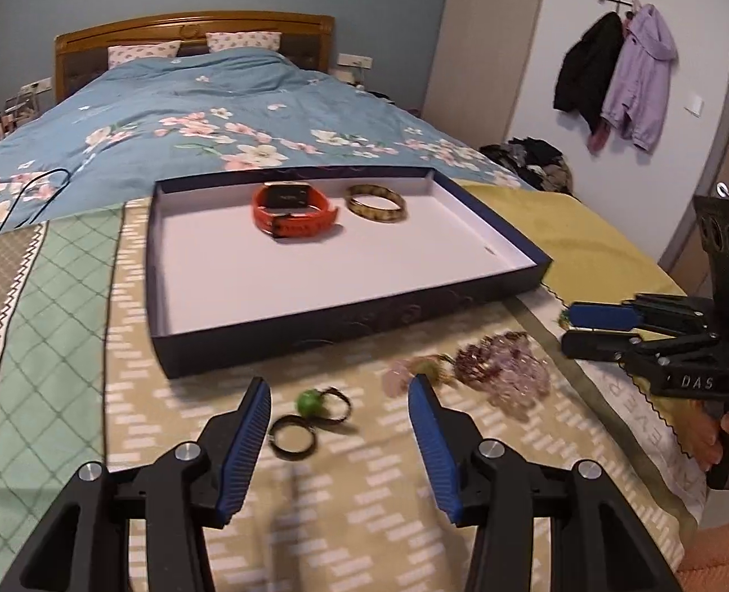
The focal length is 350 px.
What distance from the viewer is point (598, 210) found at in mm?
1428

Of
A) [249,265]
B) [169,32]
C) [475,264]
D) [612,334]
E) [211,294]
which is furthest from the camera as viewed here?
[169,32]

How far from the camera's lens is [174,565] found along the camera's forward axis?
3.9cm

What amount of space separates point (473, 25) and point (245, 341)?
2.63 meters

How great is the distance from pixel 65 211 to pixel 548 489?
56.4 centimetres

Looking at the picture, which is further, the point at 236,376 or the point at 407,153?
the point at 407,153

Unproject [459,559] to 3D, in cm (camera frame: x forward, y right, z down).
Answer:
(11.5, 4.4, 11.5)

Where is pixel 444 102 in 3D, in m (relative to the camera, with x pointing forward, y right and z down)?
(2.263, 0.626, -1.445)

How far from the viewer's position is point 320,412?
0.518 ft

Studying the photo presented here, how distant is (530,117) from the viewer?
167.0cm

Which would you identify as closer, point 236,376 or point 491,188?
point 236,376

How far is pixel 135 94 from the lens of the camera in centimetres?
87.3

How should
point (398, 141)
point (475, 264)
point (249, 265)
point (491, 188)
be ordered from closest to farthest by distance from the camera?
point (249, 265)
point (475, 264)
point (491, 188)
point (398, 141)

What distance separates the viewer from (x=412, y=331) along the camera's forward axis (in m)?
0.22

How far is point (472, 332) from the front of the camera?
22.9cm

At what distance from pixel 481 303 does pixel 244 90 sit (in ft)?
4.92

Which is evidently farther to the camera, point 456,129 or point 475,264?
point 456,129

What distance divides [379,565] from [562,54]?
217.8 cm

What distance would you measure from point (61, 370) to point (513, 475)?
214mm

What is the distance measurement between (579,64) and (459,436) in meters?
1.88

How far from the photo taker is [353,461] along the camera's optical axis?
0.15m

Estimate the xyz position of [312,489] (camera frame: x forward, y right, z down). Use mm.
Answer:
(131, -21, 84)

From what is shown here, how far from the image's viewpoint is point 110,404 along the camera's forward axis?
0.13 m
